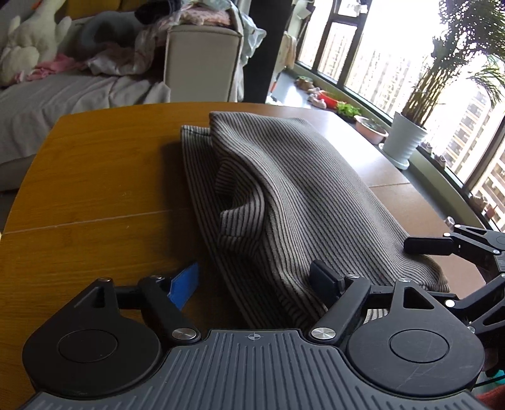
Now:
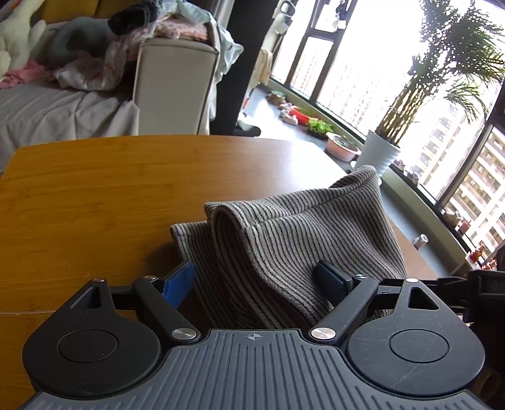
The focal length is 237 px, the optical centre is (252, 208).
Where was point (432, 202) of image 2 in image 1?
[459, 185]
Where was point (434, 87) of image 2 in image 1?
[456, 69]
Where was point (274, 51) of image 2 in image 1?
[300, 37]
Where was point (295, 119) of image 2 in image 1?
[324, 102]
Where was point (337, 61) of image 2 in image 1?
[362, 46]
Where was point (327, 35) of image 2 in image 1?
[350, 20]
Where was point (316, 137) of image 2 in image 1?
[345, 120]
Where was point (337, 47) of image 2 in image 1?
[361, 31]
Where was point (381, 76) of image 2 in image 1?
[405, 59]
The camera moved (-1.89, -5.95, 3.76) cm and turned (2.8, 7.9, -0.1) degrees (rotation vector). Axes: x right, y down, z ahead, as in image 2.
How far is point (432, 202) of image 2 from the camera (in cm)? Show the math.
Same point in image 1: (459, 185)
Lens distortion: too large to triangulate
Estimated depth: about 153.7 cm
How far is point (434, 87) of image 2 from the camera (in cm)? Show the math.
Same point in image 1: (456, 69)
Lens distortion: too large to triangulate
Estimated depth: about 121.6 cm
